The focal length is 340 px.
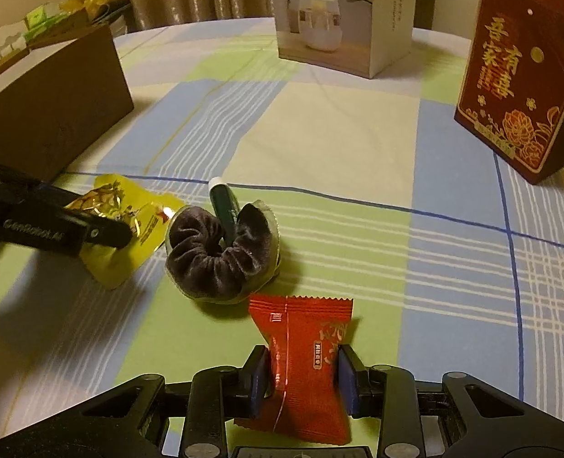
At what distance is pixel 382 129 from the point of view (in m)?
0.289

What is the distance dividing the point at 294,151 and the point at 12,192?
211mm

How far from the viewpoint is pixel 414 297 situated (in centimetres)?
18.2

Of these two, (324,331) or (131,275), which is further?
(131,275)

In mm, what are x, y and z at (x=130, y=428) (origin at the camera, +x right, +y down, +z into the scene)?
(-33, 41, 57)

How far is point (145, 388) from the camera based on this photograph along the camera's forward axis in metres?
0.077

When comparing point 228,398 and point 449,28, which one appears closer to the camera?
point 228,398

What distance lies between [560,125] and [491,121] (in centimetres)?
7.3

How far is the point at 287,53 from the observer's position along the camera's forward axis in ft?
1.314

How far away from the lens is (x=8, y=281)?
0.221 metres

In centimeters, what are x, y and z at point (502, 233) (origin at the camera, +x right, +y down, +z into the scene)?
(15.6, -0.2, 20.5)

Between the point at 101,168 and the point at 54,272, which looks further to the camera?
the point at 101,168

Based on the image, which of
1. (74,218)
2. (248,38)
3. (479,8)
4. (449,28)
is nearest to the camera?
(74,218)

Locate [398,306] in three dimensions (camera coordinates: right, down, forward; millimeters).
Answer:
(66, 43, 180)

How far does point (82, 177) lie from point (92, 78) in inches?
4.44

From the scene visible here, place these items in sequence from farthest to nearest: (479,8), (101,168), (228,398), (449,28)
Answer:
1. (449,28)
2. (101,168)
3. (479,8)
4. (228,398)

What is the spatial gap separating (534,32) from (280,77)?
0.915ft

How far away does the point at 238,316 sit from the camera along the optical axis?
0.186 m

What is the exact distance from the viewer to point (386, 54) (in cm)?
36.0

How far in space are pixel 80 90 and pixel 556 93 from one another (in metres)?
0.429

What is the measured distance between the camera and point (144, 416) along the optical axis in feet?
0.211

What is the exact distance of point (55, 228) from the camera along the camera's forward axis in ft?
0.494

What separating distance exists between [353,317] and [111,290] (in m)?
0.158
